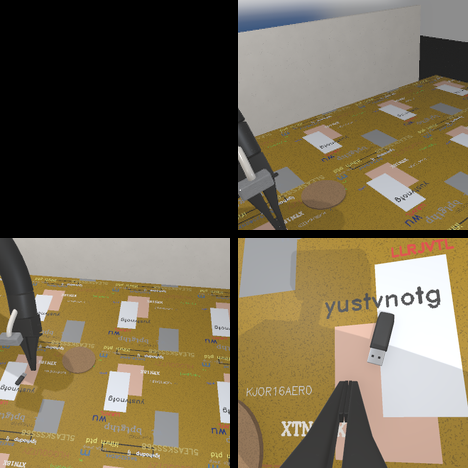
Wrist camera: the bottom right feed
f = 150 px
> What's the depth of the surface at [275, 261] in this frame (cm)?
16.7 cm.
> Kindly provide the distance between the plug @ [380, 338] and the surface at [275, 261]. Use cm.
That's roughly 14.0 cm.
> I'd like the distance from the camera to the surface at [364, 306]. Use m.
Close to 0.136 m.
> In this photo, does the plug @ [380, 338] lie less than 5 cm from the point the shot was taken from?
no
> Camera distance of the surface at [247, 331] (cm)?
I'd say 16.0 cm.
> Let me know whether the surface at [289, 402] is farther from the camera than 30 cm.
no
